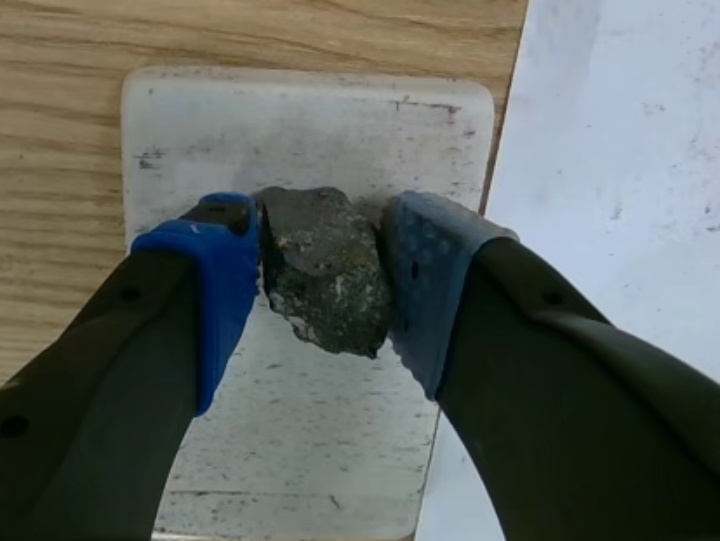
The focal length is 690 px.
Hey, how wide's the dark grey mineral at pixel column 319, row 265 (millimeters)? 23 millimeters
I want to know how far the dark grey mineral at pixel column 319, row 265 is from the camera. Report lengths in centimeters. 12.1 centimeters
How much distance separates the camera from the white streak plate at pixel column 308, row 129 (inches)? 4.4 inches
